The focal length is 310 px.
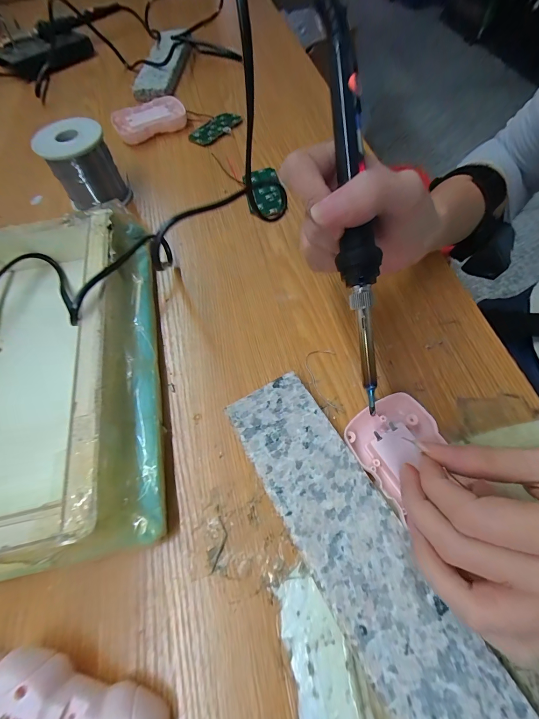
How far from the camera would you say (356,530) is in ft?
0.554

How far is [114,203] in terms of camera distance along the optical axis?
27.3cm

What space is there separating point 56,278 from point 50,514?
20.6cm

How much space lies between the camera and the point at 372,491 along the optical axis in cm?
17.8

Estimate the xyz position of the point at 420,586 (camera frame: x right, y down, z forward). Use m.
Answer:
(0.076, 0.115, 0.156)

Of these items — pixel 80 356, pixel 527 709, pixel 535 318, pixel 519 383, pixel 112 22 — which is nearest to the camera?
pixel 527 709

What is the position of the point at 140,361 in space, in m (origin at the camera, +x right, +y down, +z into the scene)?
(-0.093, 0.001, 0.222)

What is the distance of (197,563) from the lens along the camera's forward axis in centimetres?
17.9

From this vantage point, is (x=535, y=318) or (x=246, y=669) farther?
(x=535, y=318)

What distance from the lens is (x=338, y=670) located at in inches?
6.04

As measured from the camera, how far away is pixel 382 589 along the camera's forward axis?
0.511 feet

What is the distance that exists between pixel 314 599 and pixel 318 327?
0.582 ft

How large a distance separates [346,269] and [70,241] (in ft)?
0.818

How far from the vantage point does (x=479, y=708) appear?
13.5cm

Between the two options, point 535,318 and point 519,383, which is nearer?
point 519,383

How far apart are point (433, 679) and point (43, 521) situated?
0.197 meters

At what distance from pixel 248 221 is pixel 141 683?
0.343 metres

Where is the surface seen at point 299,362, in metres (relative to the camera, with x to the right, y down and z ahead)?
(0.023, 0.002, 0.237)

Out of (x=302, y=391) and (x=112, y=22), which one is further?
(x=112, y=22)

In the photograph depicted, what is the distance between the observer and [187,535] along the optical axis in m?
0.186

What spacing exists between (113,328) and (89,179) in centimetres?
18.3

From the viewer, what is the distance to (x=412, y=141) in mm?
1614

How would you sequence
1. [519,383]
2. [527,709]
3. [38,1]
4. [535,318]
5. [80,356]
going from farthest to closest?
1. [38,1]
2. [535,318]
3. [519,383]
4. [80,356]
5. [527,709]
